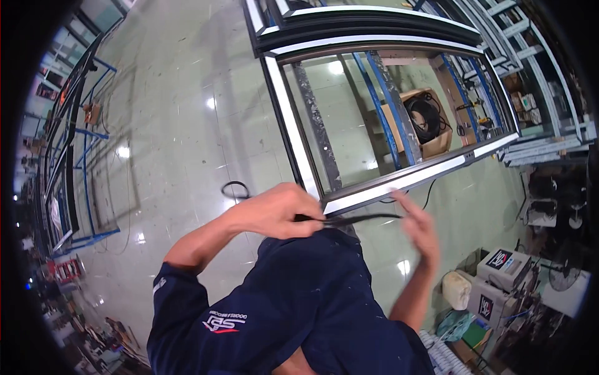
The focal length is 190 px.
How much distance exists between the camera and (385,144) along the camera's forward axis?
1.453m

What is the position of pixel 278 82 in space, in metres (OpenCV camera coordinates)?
(-0.105, -0.355, 0.575)

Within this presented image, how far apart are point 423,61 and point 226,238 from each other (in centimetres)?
116.9

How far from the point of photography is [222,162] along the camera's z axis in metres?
1.405

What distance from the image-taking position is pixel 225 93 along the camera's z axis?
1.416m

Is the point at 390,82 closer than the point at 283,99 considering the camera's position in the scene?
No

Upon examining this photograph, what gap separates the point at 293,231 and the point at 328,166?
40.2 centimetres

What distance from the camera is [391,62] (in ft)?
3.415

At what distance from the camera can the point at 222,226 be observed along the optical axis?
10.20 inches

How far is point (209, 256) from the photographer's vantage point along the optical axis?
291 mm

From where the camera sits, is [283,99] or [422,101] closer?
[283,99]

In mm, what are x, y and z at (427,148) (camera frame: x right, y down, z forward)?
(903, -295, 1243)

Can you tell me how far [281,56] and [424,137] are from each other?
123.9 centimetres

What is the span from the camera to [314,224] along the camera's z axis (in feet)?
0.906

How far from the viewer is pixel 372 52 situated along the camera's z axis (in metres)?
0.642

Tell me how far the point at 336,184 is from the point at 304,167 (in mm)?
124

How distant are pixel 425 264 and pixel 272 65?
0.744m

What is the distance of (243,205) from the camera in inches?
10.30

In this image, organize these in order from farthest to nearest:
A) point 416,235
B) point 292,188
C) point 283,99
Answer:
1. point 283,99
2. point 416,235
3. point 292,188

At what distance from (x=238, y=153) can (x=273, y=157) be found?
0.279m

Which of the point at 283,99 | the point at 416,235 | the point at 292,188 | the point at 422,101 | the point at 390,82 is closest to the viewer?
the point at 292,188

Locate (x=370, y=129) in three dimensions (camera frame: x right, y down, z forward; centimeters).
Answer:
(49.1, -46.0, 143.4)
